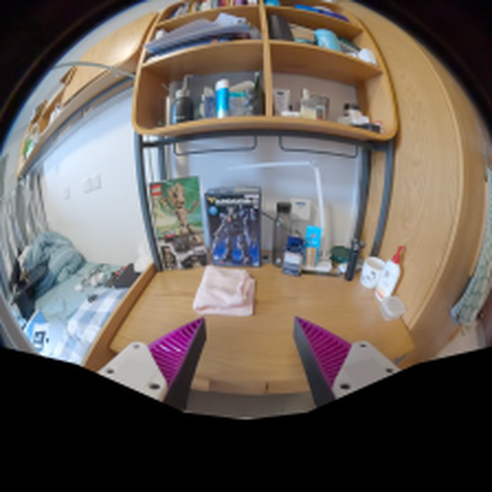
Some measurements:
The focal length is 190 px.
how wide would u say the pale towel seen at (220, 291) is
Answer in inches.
About 7.0 inches.

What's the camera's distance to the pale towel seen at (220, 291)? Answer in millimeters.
Close to 574 millimeters.

